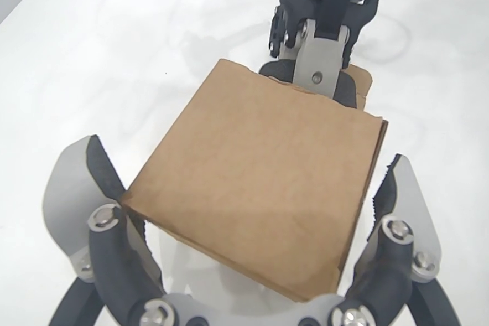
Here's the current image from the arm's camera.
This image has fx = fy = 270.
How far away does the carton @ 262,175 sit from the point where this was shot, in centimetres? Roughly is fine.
10 cm.
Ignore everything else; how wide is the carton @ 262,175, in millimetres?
82 mm.
